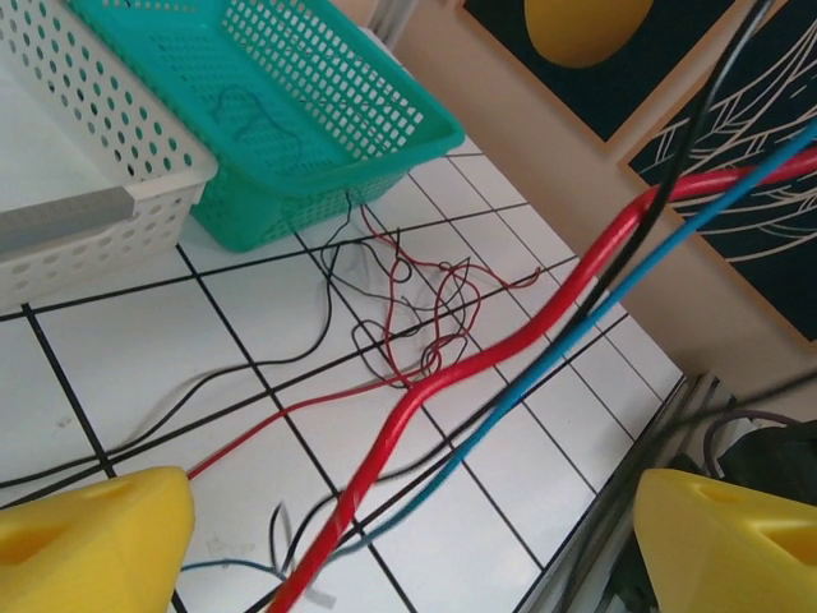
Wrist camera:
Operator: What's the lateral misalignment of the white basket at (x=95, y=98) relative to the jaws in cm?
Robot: Left 21.4 centimetres
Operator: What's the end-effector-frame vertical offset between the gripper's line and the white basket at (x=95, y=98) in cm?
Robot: Up 4.9 centimetres
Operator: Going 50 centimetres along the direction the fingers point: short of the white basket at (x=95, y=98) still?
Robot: Nope
